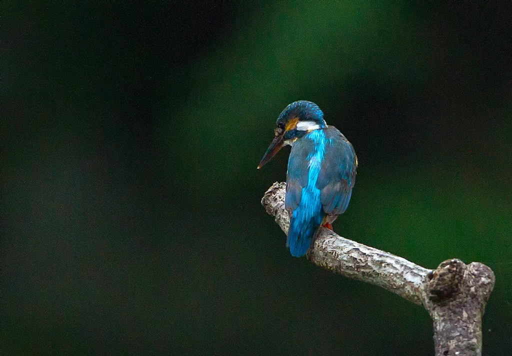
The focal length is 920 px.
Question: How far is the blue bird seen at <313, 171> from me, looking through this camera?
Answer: 75.0 centimeters

